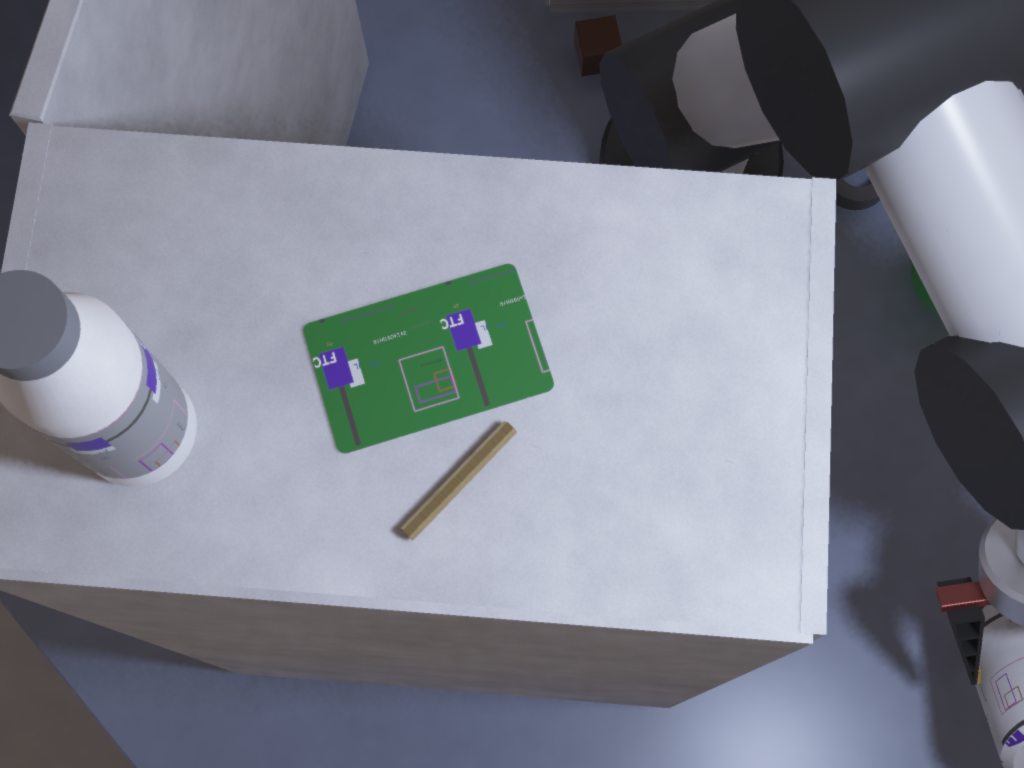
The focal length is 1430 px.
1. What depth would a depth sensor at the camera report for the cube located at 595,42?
44.8 inches
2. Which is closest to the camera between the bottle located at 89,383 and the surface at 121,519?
the bottle located at 89,383
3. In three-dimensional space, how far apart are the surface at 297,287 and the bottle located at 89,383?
5.3 inches
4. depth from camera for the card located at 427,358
21.6 inches
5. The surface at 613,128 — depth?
43.9 inches
